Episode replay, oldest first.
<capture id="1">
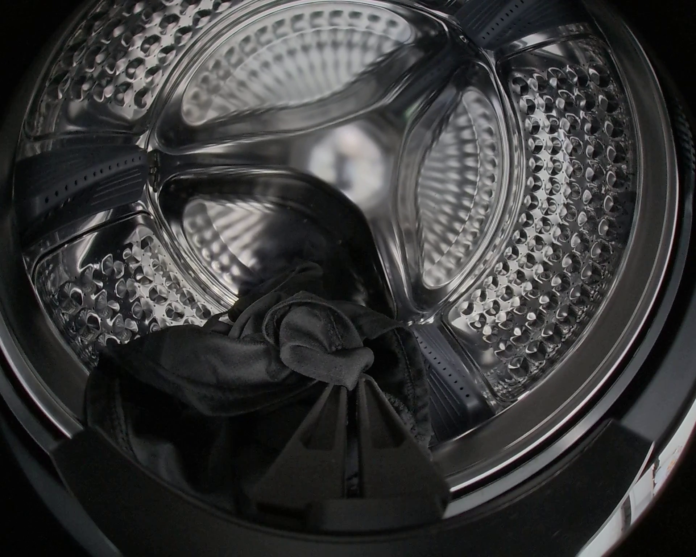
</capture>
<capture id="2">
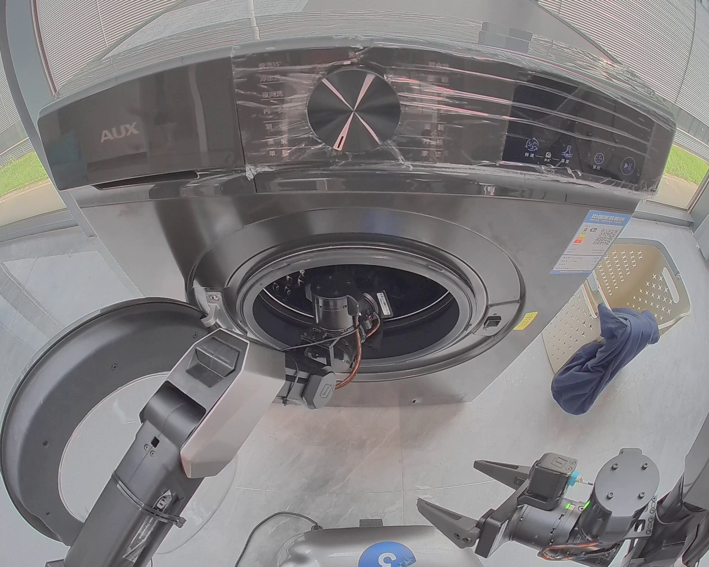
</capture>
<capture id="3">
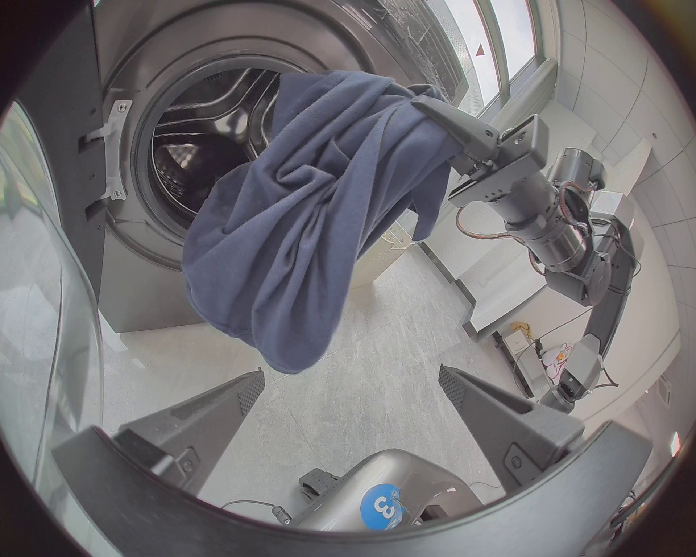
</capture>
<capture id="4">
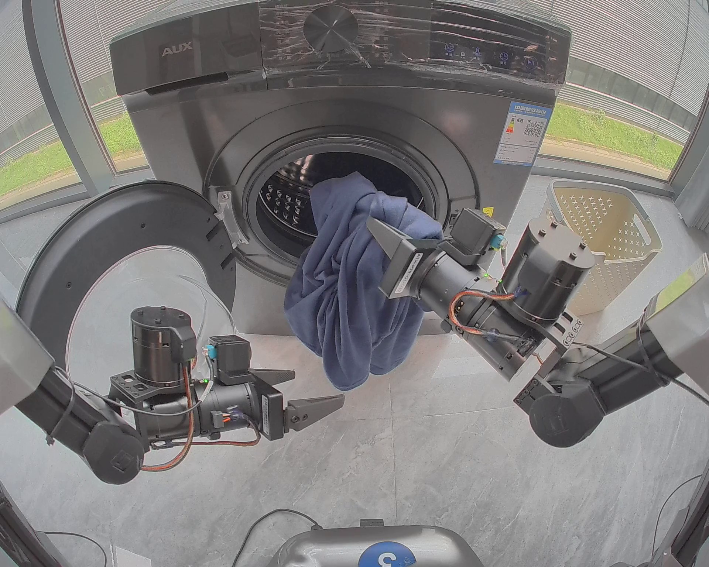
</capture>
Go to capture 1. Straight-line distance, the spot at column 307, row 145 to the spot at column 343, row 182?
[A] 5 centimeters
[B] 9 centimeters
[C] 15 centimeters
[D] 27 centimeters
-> A
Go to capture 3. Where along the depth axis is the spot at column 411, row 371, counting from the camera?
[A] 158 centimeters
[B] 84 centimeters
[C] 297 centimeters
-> B
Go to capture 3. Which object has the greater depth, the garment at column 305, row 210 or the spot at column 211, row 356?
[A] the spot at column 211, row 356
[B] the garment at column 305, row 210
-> A
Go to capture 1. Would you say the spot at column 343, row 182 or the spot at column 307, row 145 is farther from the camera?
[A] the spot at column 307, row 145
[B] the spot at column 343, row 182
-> B
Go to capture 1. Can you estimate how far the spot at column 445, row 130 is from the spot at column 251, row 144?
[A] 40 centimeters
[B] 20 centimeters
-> B
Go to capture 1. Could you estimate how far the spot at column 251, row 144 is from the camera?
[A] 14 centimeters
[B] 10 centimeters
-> A
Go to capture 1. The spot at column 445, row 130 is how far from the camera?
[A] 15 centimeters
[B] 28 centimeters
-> A
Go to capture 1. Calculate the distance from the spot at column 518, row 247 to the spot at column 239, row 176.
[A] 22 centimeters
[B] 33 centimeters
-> B
